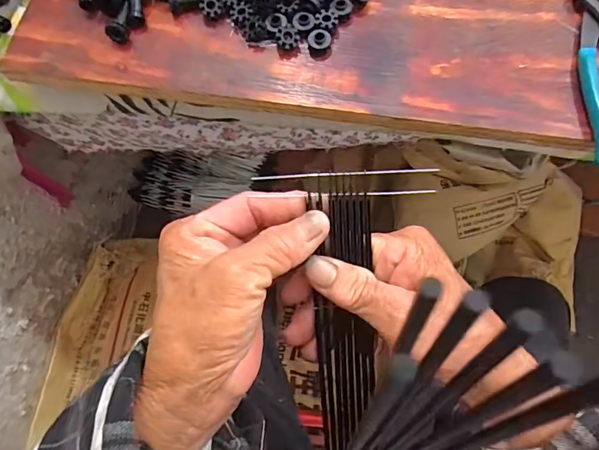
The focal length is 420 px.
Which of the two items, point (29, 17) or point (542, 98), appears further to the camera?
point (29, 17)

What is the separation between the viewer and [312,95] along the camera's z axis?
345mm

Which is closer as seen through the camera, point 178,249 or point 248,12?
point 178,249

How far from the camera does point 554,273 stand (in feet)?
2.92

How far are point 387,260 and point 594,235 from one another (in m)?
1.03

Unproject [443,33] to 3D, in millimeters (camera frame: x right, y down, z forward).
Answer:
(119, -158, 350)

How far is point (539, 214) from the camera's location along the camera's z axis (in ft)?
2.96

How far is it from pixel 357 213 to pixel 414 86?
15.7cm

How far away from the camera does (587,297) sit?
39.41 inches

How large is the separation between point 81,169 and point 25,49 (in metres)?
0.51

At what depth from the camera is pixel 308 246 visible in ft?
0.74

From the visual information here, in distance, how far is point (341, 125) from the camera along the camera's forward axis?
515 mm

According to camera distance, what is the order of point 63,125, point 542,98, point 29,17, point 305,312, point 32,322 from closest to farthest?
point 305,312, point 542,98, point 29,17, point 63,125, point 32,322

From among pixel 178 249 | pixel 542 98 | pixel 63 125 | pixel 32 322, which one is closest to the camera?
pixel 178 249

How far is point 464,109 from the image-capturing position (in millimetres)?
329

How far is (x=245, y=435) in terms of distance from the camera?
277mm

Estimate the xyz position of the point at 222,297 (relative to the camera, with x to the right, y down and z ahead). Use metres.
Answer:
(-0.036, 0.033, 0.195)

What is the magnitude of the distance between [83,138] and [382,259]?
0.49 meters

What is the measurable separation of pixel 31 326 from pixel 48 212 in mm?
207

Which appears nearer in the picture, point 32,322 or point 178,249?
point 178,249

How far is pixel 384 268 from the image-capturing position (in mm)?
238

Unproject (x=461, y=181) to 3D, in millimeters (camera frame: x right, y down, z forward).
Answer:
(308, -82, 801)

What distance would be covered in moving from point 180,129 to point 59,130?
183 millimetres
